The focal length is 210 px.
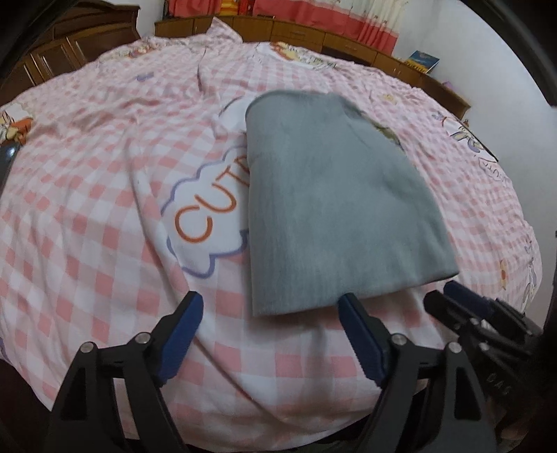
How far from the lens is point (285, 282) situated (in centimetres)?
10.7

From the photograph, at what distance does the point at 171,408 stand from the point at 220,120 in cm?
31.7

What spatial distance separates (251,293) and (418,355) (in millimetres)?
97

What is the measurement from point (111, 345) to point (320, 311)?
0.15m

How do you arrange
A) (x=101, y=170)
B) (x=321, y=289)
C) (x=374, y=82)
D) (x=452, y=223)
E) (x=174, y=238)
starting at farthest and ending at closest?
(x=374, y=82) > (x=452, y=223) > (x=101, y=170) > (x=174, y=238) > (x=321, y=289)

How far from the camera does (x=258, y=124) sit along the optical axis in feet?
0.51

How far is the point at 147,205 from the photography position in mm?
140

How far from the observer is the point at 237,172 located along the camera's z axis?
171 mm

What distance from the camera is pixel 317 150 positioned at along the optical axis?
0.515 feet

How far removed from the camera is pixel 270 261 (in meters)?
0.11

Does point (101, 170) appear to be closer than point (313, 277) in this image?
No

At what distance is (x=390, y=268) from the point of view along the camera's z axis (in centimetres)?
11.9

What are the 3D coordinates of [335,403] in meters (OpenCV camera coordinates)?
(0.044, 0.112, 0.108)

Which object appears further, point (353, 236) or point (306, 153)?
point (306, 153)

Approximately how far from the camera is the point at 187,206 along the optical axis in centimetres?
14.7

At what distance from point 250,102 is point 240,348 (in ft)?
1.17

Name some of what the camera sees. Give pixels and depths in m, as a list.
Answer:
- bed (87,223): 0.124 m
- pants (334,209): 0.133 m

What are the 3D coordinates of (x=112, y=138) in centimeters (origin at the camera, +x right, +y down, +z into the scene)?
(-19.8, -12.5, 19.3)
